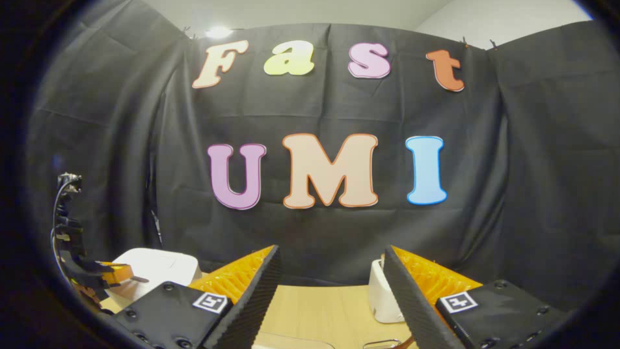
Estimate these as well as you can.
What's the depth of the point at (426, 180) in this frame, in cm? Estimated at 74.6 cm.
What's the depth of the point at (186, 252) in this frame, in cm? Estimated at 78.2 cm.
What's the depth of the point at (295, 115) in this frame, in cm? Estimated at 82.1 cm.
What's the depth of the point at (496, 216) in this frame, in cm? Estimated at 64.8 cm.
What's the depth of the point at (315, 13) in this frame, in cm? Estimated at 178.4 cm.
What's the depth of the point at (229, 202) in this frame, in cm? Estimated at 82.0 cm.
